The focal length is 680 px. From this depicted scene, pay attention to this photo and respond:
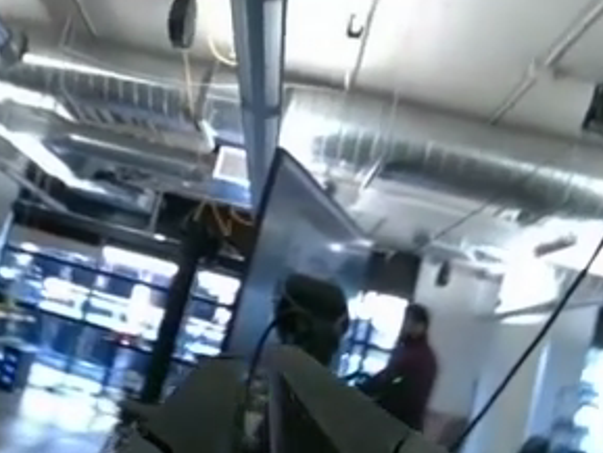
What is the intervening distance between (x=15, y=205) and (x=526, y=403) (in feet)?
12.23

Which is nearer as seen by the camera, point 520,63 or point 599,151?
point 520,63

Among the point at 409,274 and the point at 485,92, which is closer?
the point at 485,92

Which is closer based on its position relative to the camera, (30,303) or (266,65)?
(266,65)

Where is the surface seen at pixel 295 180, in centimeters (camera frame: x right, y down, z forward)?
(-2.0, -9.9, 150.4)

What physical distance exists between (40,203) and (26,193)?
145 mm

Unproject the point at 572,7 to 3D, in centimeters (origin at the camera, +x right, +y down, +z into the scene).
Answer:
(115.3, -94.7, 319.5)

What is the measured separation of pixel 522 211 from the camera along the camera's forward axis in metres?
4.55

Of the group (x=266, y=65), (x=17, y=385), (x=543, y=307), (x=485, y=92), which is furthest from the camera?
(x=543, y=307)

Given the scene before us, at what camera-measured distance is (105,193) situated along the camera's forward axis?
491.6cm

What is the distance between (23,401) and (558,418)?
347.2 centimetres

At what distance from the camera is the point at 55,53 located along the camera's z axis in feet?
13.12

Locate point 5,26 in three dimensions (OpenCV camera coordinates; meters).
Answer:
(-1.747, -1.191, 3.806)

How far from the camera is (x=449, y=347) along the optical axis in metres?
4.75

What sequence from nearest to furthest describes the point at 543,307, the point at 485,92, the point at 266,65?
the point at 266,65 < the point at 485,92 < the point at 543,307

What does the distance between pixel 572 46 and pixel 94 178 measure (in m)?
3.21

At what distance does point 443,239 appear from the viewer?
194.46 inches

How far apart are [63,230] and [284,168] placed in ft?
11.98

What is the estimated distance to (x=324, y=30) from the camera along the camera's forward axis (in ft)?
11.86

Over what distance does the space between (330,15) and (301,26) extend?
18.5cm

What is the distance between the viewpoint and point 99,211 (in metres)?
4.88

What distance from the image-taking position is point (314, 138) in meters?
4.15

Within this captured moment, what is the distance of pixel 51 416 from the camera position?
426.5cm
